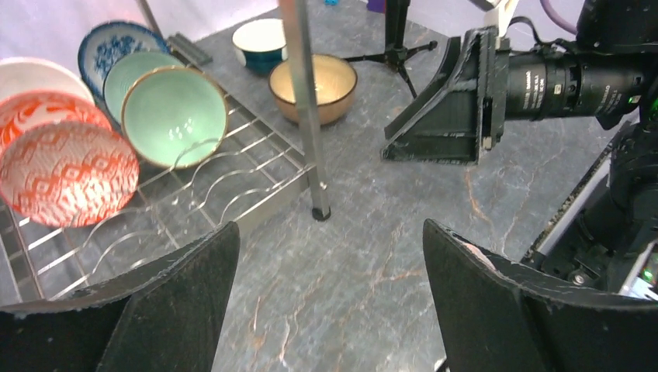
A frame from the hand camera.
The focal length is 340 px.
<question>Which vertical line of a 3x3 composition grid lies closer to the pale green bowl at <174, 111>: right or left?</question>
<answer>Left</answer>
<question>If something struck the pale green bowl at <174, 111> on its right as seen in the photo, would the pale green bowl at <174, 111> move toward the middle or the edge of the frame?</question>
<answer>The edge</answer>
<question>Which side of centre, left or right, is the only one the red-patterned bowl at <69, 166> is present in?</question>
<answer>Left</answer>
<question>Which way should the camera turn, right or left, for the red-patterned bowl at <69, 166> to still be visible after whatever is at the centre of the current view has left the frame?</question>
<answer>Left</answer>
